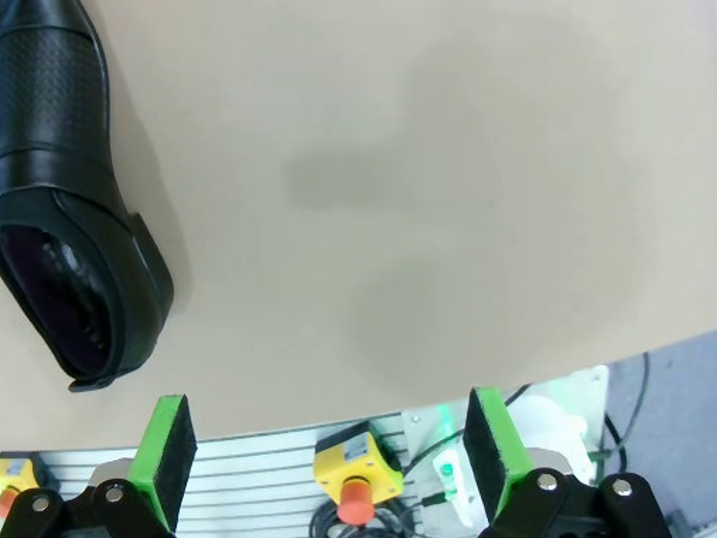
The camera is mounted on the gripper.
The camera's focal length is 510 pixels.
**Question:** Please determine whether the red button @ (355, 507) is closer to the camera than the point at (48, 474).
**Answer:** yes

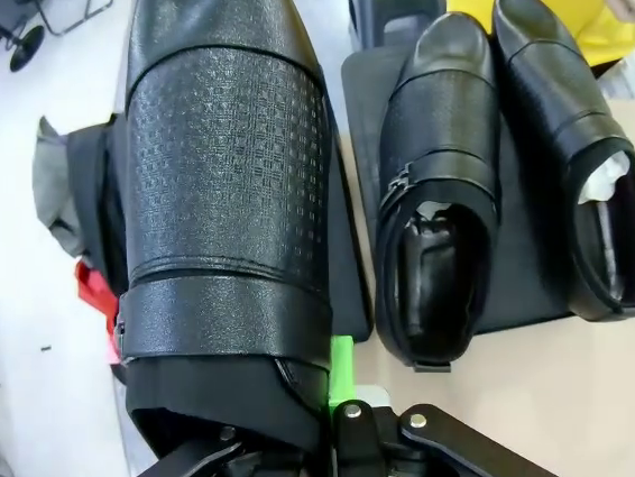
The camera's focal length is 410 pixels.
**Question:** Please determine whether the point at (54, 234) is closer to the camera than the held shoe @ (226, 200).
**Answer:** no

